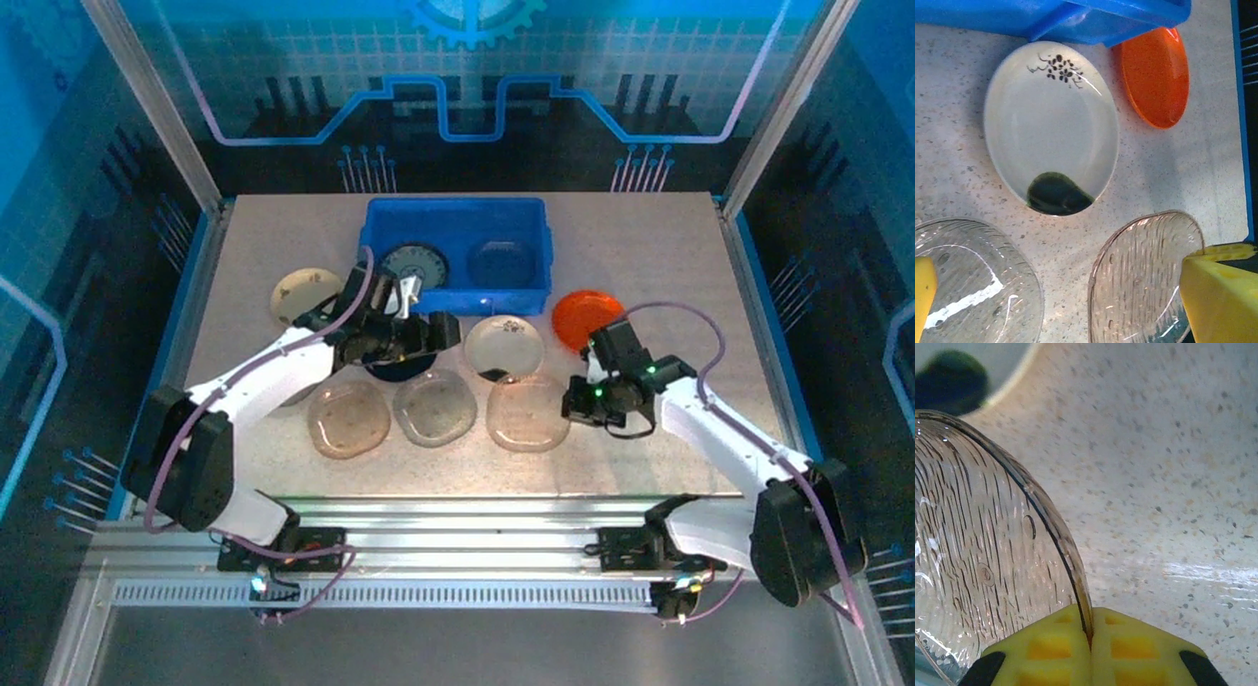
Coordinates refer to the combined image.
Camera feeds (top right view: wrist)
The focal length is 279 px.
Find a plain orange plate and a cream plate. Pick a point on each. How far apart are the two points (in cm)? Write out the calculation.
Plain orange plate: at (1154, 75), depth: about 36.2 cm
Cream plate: at (1051, 136), depth: about 25.9 cm
Offset in the image plane: about 16.3 cm
Depth offset = 36.2 - 25.9 = 10.3 cm
Distance = sqrt(offset in the image plane^2 + depth offset^2) = sqrt(16.3^2 + 10.3^2) = 19.3 cm
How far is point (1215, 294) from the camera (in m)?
0.073
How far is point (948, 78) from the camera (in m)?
0.201
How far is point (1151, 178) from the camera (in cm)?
36.3
